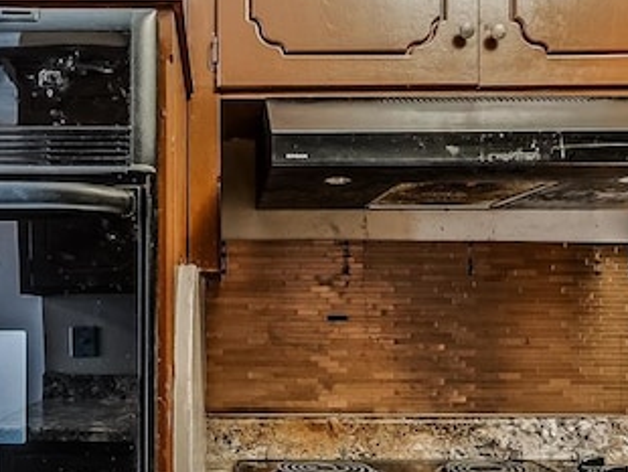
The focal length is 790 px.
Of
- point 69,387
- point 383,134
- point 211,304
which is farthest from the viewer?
point 211,304

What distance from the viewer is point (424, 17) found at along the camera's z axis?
4.61 feet

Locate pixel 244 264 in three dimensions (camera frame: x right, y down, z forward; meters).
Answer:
(-0.15, 0.06, 1.65)

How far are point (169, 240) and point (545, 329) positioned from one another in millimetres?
1030

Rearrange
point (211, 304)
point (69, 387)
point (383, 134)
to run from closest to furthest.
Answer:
point (69, 387) → point (383, 134) → point (211, 304)

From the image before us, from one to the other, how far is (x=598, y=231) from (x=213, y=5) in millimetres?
940

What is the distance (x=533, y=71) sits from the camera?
1.42 metres

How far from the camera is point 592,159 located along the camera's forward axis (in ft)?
4.20

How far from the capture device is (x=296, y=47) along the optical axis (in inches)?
53.6

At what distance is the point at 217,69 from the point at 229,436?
742mm

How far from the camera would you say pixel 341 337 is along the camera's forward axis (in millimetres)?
1670

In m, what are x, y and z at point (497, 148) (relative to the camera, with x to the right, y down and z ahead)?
(0.27, -0.13, 1.26)

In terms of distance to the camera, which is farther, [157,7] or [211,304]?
[211,304]

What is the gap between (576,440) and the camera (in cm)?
171

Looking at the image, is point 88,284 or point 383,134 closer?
point 88,284

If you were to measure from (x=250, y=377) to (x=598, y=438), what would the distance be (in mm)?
729

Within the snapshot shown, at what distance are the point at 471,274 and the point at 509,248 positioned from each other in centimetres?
10

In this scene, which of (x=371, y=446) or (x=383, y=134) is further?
(x=371, y=446)

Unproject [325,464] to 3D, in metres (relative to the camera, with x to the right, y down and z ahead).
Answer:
(0.02, 0.45, 1.56)

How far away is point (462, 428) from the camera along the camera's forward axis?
1.68 meters

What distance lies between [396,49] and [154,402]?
77 cm

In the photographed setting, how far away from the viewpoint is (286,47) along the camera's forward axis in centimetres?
136

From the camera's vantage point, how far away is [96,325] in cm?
90
